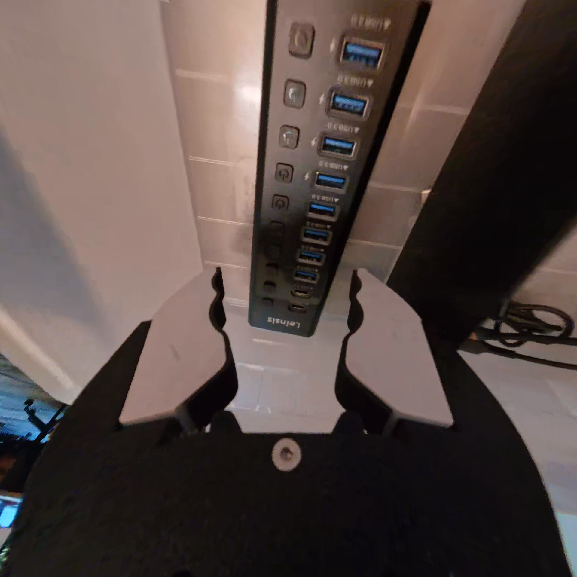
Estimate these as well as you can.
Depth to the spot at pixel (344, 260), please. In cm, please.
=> 16 cm
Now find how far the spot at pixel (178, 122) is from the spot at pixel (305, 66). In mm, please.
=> 71 mm
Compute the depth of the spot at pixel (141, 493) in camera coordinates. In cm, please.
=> 4 cm
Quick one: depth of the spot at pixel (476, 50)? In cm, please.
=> 9 cm
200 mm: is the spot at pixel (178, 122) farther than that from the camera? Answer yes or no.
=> No
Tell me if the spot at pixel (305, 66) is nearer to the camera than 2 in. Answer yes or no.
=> No
